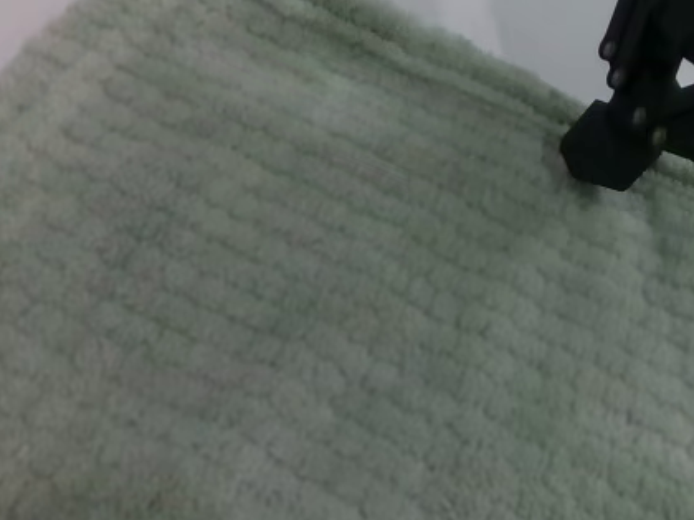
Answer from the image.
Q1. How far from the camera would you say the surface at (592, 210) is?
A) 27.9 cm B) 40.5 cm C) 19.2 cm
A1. A

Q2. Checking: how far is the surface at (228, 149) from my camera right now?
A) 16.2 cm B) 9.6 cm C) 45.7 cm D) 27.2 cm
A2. D

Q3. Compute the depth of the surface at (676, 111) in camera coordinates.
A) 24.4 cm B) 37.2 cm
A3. A

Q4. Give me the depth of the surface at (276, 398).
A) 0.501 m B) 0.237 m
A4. B

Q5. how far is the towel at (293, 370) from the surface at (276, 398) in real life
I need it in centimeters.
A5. 0.8 cm.

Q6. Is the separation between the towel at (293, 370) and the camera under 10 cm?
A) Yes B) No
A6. B

